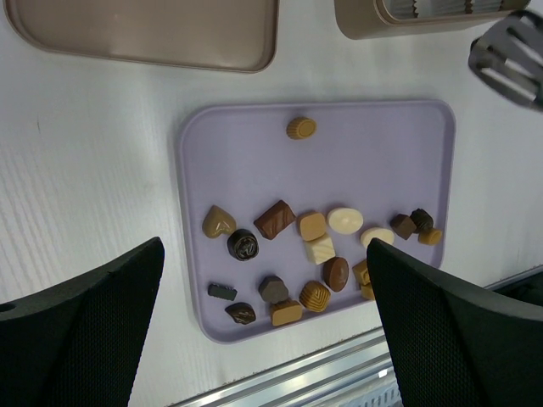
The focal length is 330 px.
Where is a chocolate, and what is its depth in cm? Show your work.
Location: (277, 216)
Edge pixels: (260, 232), (289, 208)
Size in pixels = √((289 − 260)² + (232 − 208)²) = 38 px
Actual size ≈ 3.5 cm
Distance from the camera = focal length × actual size ÷ size in pixels = 330 × 3.5 ÷ 38 = 30.4 cm
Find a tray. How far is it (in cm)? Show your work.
Location: (212, 34)
Edge pixels: (21, 36), (275, 36)
Size in pixels = 275 − 21 = 254 px
Actual size ≈ 18.1 cm
Distance from the camera = focal length × actual size ÷ size in pixels = 330 × 18.1 ÷ 254 = 23.5 cm
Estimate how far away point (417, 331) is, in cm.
10.0
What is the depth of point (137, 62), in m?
0.24
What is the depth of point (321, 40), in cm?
29.9
